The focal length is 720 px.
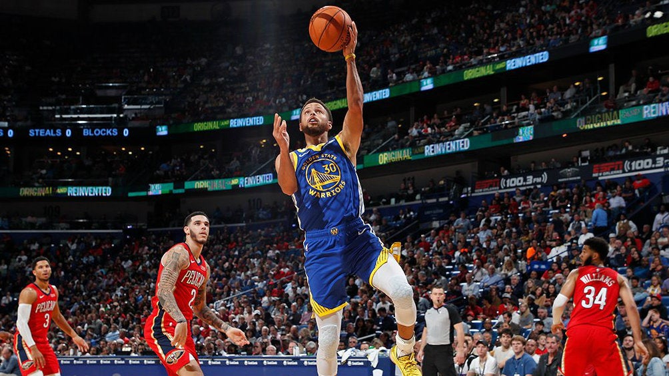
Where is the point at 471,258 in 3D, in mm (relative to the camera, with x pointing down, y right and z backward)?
(2111, 4092, -21562)

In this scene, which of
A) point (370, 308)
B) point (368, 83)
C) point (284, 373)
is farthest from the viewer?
point (368, 83)

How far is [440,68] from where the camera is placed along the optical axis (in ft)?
99.7

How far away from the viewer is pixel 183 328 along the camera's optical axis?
702 cm

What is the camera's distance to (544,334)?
1309 cm

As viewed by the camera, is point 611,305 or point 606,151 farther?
point 606,151

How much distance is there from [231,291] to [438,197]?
9.11 meters

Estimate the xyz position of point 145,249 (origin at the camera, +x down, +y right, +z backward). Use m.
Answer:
(3.01, -9.17, -35.03)

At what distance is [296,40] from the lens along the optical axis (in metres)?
41.3

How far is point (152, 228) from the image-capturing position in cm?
3912

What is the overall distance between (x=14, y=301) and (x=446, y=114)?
21430 mm

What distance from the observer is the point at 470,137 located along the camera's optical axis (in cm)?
2784

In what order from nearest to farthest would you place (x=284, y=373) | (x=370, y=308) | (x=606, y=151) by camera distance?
(x=284, y=373), (x=370, y=308), (x=606, y=151)

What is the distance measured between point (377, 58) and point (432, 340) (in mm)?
25538

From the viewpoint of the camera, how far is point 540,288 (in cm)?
1605

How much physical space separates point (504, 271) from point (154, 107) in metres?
26.5

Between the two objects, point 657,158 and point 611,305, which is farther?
point 657,158

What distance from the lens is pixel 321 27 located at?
6.79 m

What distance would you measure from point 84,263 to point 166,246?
4066 millimetres

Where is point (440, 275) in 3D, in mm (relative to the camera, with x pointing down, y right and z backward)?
(2459, 2971, -20172)

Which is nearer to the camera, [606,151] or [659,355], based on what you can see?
[659,355]

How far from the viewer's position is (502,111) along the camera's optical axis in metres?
28.2

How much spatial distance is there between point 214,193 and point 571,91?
71.2ft
